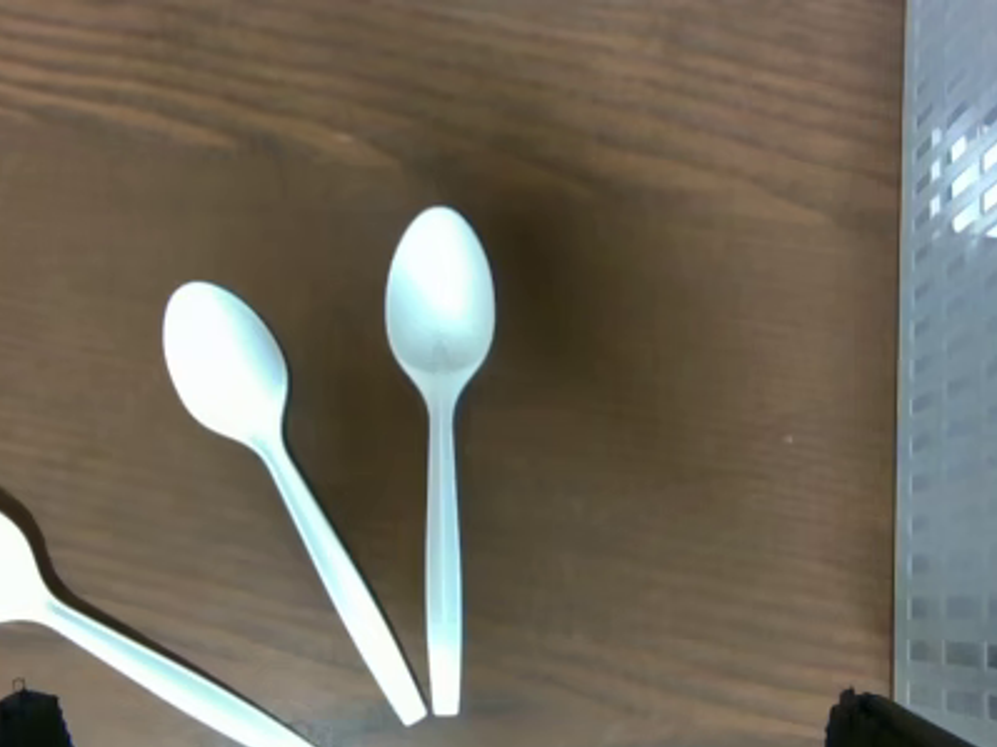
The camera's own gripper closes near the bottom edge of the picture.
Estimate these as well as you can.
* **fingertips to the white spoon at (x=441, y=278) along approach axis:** 8.1 inches.
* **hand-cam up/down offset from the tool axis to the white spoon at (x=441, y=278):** 0.1 inches up.
